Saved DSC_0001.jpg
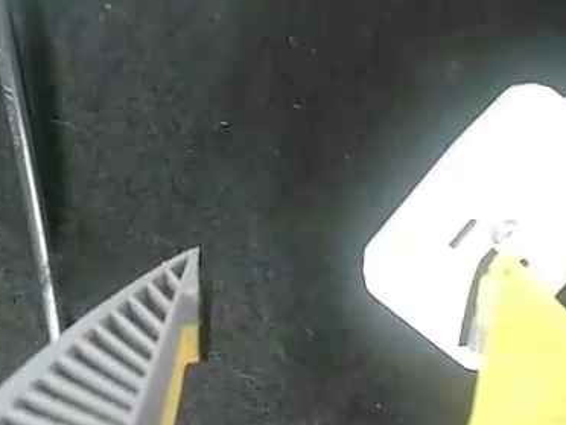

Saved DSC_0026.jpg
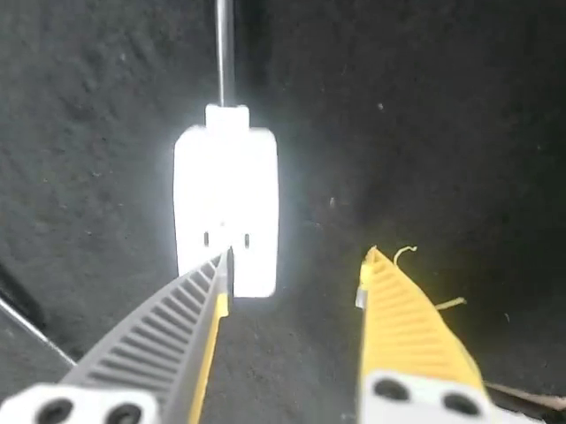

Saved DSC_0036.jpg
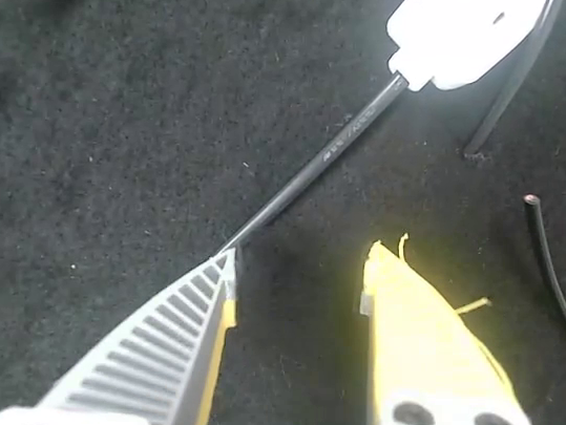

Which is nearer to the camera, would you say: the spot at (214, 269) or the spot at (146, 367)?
spot at (146, 367)

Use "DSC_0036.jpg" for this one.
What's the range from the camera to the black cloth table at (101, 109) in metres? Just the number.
0.132

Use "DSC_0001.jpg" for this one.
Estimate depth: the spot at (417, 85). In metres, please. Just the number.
0.138

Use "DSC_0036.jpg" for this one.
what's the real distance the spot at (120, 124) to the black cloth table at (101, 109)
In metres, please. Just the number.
0.006

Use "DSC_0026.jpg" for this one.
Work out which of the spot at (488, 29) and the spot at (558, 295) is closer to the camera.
spot at (488, 29)

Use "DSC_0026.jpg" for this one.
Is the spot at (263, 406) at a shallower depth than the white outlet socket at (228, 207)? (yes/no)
No

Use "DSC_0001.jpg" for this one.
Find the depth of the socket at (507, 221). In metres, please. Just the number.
0.126

